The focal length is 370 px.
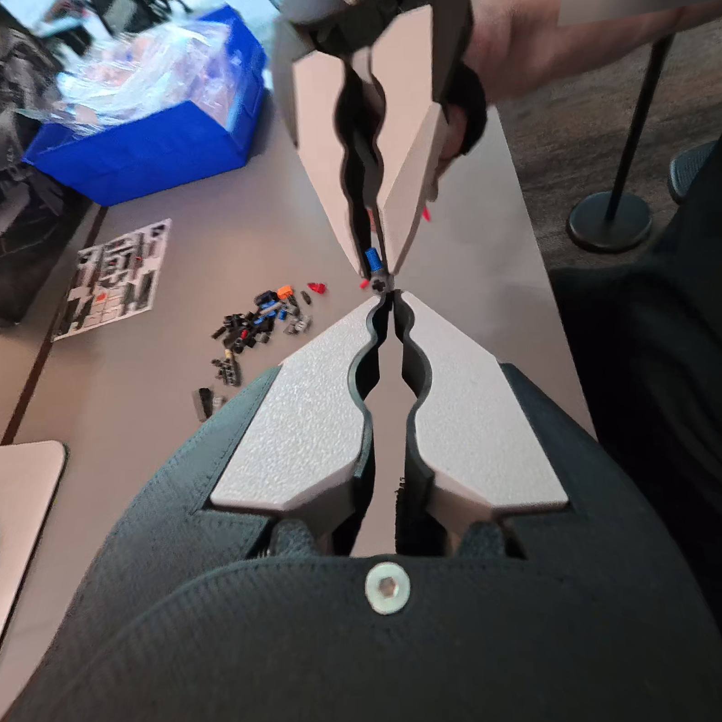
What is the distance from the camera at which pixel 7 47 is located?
1.643 ft

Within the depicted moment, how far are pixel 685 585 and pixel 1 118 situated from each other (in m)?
0.775

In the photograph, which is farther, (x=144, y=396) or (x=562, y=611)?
(x=144, y=396)

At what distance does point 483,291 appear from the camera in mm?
297

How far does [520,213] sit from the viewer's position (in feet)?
1.017

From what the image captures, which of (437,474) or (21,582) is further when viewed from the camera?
(21,582)

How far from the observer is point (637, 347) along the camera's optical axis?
0.906 feet

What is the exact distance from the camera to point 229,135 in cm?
44.6

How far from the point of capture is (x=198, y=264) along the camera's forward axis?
452mm

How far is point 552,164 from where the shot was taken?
49.61 inches

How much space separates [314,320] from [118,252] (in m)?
0.356

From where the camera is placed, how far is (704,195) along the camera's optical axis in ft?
0.743

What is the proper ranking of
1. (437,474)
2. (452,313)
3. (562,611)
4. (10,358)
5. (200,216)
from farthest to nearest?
(10,358), (200,216), (452,313), (437,474), (562,611)

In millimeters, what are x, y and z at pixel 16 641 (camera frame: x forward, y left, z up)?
(347, 280, -227)

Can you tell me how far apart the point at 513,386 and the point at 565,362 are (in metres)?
0.201

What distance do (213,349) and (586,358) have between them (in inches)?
14.59

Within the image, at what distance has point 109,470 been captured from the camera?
380 mm

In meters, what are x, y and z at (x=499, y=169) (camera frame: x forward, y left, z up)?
(0.337, -0.138, 0.190)

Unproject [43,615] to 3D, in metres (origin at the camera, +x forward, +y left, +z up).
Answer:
(0.346, 0.260, -0.207)

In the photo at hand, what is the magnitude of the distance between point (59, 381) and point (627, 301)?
608 millimetres

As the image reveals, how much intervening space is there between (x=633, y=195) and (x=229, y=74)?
3.961 ft

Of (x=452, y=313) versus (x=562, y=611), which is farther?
(x=452, y=313)

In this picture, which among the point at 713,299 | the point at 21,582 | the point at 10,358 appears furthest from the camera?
the point at 10,358
